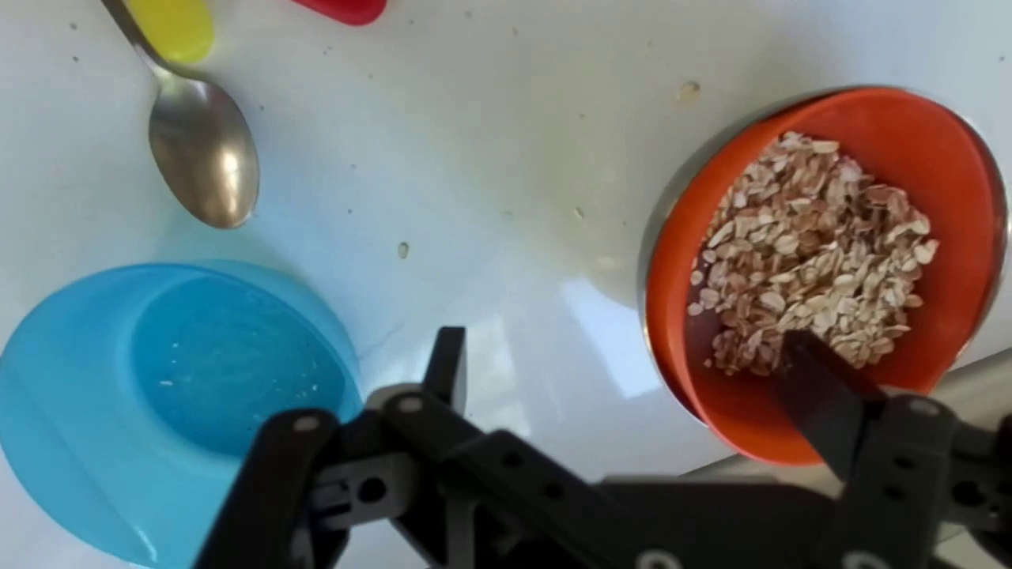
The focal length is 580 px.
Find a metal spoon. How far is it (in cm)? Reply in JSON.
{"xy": [198, 129], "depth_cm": 19.5}
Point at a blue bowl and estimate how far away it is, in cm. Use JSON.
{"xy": [167, 352], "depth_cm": 23.1}
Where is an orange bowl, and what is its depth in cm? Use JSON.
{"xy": [915, 147], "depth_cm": 19.3}
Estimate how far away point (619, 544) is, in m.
0.072
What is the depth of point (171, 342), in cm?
22.9
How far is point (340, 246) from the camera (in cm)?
22.6
